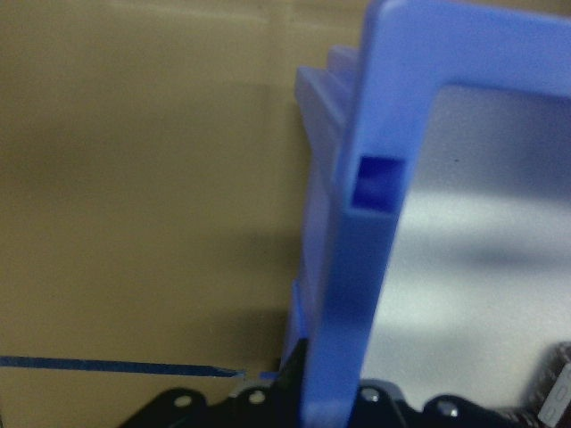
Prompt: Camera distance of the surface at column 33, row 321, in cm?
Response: I'd say 28.0cm.

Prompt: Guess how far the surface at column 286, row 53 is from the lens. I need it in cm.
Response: I'd estimate 22.9cm.

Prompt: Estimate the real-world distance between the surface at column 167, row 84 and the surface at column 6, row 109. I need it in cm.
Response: 9.1cm

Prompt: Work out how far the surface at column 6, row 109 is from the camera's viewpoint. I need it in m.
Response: 0.231m from the camera.

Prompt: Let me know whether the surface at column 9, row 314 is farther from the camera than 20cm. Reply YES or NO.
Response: YES

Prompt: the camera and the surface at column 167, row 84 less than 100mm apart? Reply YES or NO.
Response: NO

